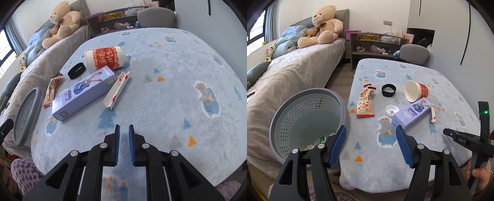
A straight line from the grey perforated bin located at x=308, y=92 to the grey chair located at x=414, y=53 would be 100.6 cm long.
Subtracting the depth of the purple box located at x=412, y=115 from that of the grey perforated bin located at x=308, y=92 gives 5.4 cm.
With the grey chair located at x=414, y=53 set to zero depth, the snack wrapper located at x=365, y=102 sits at -55.6 cm.
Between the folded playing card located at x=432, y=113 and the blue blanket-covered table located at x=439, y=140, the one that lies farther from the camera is the folded playing card.
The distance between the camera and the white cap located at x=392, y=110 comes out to 27.9 cm.
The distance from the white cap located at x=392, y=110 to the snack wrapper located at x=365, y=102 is 8.3 cm.
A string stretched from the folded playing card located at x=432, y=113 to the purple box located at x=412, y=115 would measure 9.7 cm.
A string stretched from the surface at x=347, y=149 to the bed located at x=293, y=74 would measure 55.9 cm.
